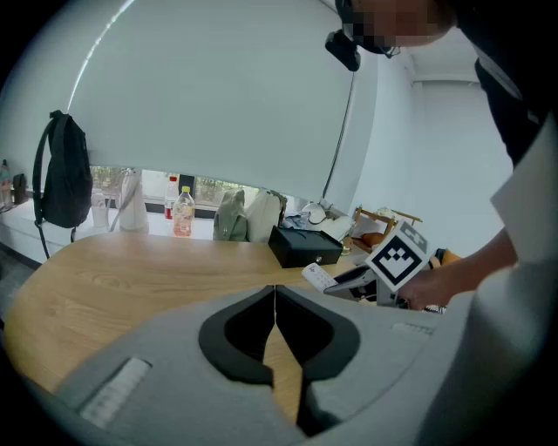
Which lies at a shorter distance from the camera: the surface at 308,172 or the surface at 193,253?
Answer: the surface at 193,253
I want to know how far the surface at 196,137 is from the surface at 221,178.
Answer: 235 millimeters
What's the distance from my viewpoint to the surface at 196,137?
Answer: 504 millimeters
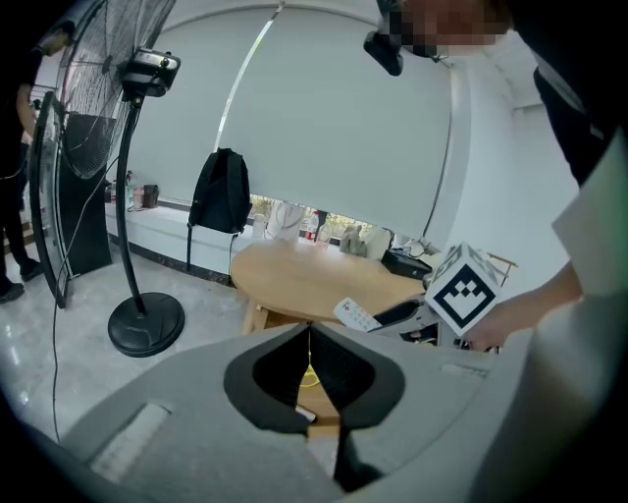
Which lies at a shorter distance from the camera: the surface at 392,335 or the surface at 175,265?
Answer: the surface at 392,335
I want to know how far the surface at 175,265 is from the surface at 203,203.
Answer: 570 millimeters
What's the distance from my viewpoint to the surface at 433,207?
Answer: 1057 millimeters
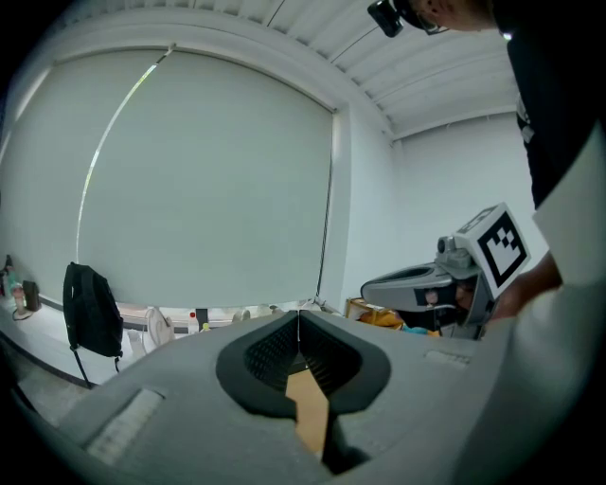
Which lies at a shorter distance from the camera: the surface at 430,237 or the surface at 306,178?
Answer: the surface at 306,178
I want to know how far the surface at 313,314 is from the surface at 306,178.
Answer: 1185 millimeters
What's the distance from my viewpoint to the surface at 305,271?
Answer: 1158 millimeters
